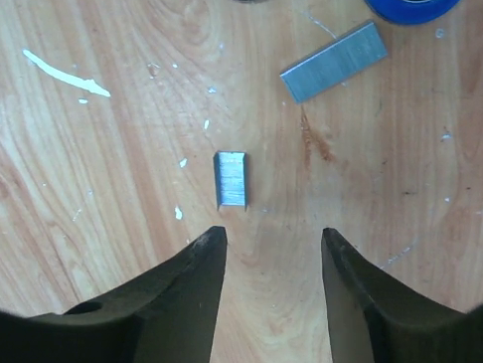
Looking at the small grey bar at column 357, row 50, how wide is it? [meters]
0.013 m
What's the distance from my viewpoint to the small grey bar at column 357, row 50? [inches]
5.2 in
